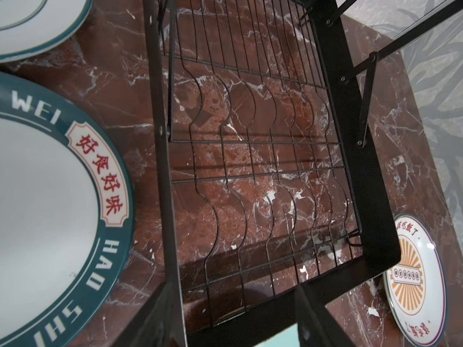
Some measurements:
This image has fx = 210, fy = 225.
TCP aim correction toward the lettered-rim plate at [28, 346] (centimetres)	left by 13.6, down by 6.7
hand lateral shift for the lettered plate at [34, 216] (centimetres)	left by 15.2
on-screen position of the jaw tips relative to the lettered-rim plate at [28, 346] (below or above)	above
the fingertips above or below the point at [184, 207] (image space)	below
